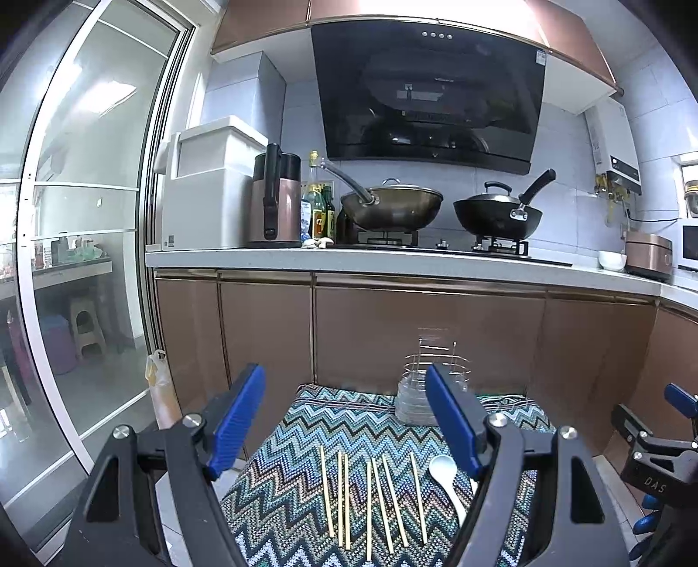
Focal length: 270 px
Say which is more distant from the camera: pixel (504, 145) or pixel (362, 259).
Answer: pixel (504, 145)
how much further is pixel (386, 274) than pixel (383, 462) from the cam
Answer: 6.7 in
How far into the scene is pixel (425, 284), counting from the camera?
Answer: 21.7 in
